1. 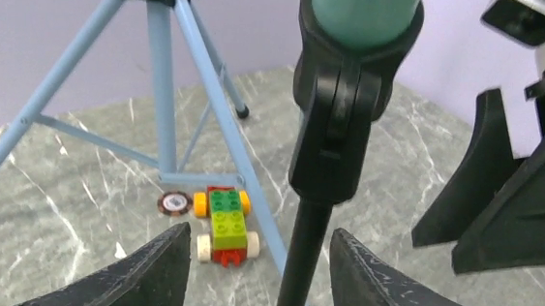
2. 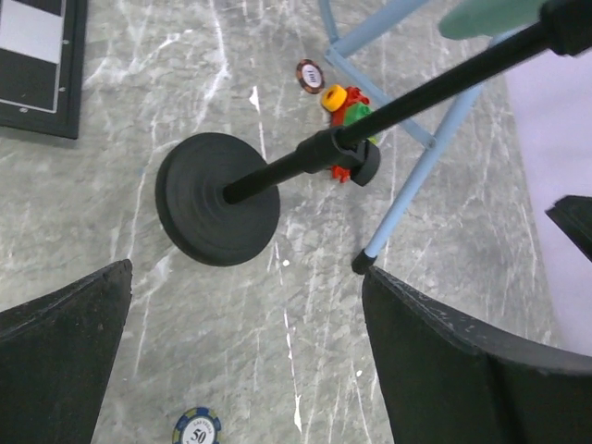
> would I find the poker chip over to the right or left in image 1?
left
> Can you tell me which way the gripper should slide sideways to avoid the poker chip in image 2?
right
